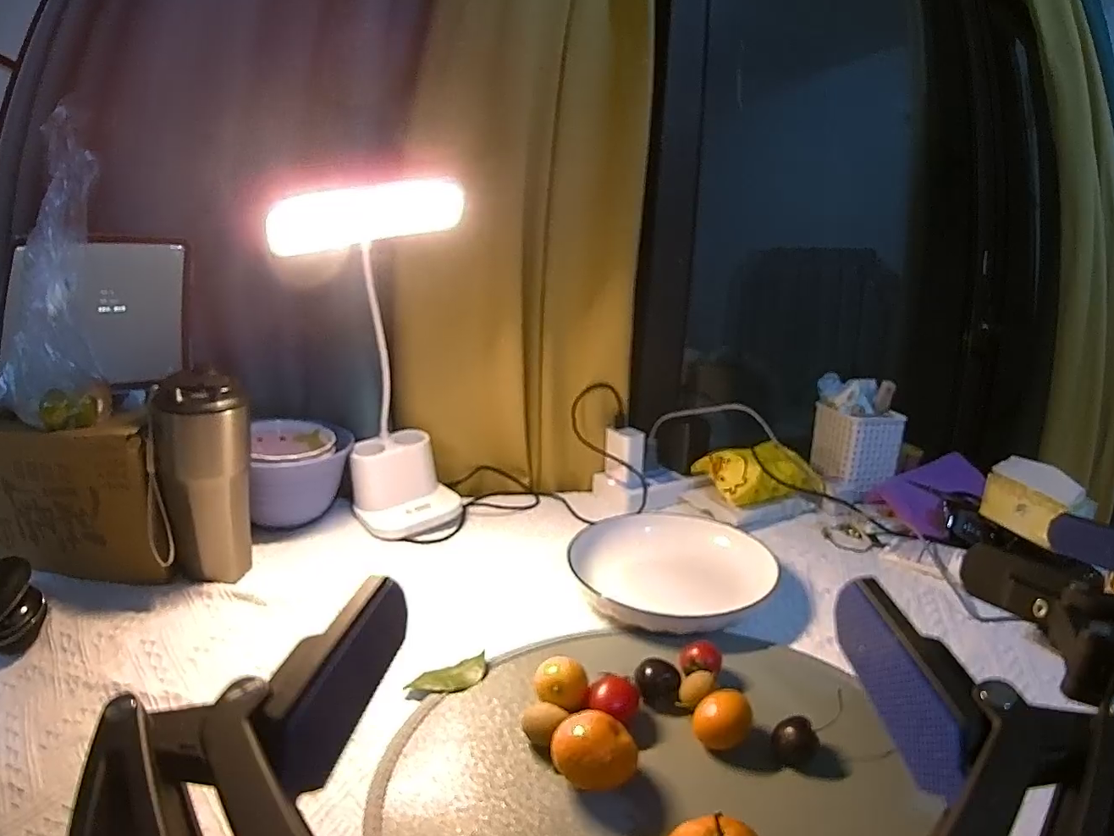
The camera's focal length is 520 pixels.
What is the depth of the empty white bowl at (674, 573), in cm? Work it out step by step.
True span ≈ 17.4 cm
Opposite edges: (571, 573), (780, 573)
Apparent span = 780 − 571 = 209 px
Distance from the camera = focal length × true span ÷ apparent span = 520 × 17.4 ÷ 209 = 43.3 cm
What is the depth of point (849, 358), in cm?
89.5
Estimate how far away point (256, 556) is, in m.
0.378
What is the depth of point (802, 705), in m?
0.285
